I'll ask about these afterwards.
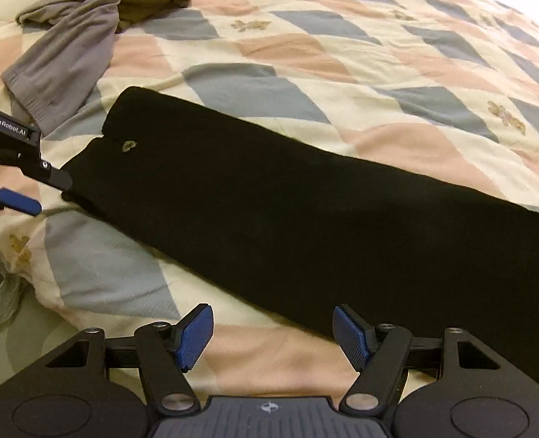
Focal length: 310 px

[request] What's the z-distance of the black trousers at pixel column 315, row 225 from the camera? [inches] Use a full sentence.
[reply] The image puts the black trousers at pixel column 315, row 225 at a depth of 11in.
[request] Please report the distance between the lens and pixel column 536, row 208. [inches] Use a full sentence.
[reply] Pixel column 536, row 208 lies at roughly 11in from the camera.
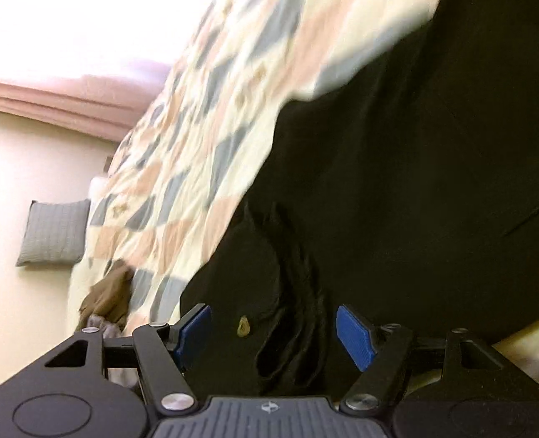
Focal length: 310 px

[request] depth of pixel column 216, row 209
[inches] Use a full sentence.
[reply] Seen from the camera, pixel column 216, row 209 lies at a depth of 17in.
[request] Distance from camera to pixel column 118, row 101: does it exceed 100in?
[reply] Nope
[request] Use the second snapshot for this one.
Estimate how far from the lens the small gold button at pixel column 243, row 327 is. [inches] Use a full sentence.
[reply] The camera sees the small gold button at pixel column 243, row 327 at a depth of 11in.
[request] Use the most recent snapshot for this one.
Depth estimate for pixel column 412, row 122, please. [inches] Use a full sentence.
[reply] The camera sees pixel column 412, row 122 at a depth of 7in.
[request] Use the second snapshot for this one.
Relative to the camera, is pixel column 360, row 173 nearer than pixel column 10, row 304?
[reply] Yep
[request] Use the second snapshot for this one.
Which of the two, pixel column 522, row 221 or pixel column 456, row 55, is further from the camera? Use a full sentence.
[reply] Ranking pixel column 522, row 221 and pixel column 456, row 55 by depth, the farther comes out as pixel column 456, row 55.
